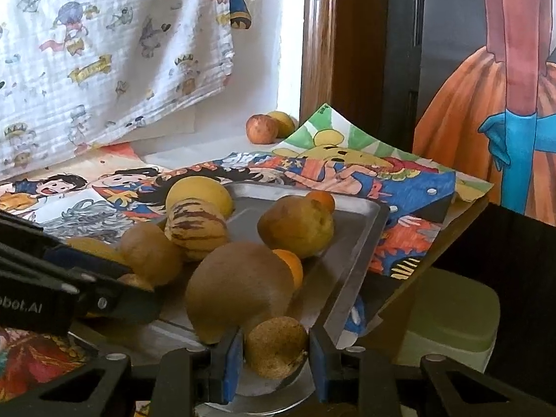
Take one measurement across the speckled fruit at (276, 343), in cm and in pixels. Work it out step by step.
Physical size: about 2.5 cm
Opposite edges: (276, 317), (276, 379)
Apparent size = 379 - 317 = 62 px
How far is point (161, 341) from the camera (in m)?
0.211
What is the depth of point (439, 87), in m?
0.725
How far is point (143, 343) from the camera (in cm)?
20.5
